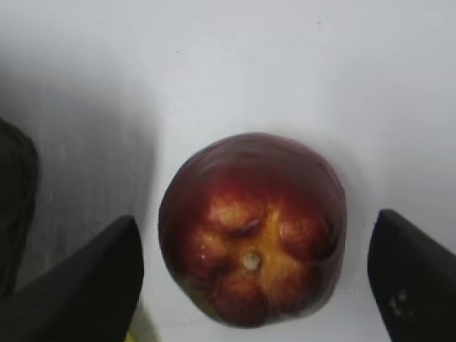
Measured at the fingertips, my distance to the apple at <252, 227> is 1.7 cm.
